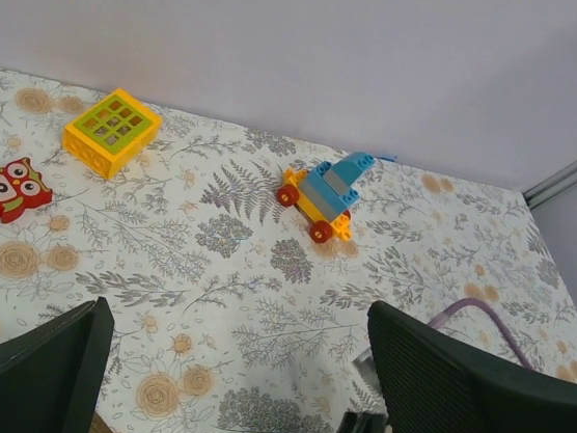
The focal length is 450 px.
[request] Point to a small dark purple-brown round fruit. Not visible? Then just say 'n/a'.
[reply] n/a
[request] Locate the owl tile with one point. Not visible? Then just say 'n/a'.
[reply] [6, 189]
